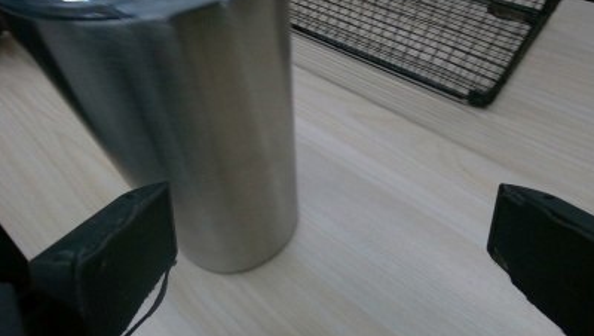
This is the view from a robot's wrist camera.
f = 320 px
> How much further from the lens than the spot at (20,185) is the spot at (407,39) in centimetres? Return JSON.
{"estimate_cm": 10.5}
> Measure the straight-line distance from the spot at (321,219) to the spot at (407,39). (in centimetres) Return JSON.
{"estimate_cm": 24.5}
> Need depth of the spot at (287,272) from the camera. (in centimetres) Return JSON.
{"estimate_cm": 20.1}
